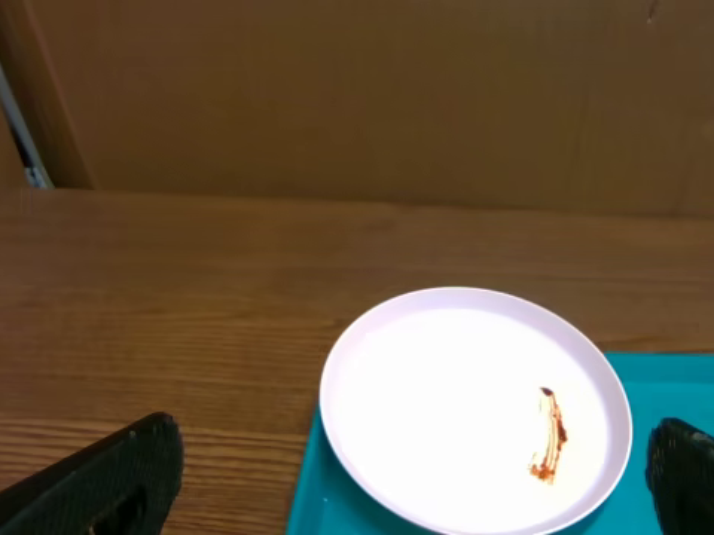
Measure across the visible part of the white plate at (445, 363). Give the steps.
True span: about 18.1 cm
Opposite edges: (322, 411), (628, 411)
Span in the image = 628 - 322 = 306 px
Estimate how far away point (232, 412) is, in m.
0.314
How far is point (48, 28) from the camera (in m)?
0.561
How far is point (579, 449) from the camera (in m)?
0.281
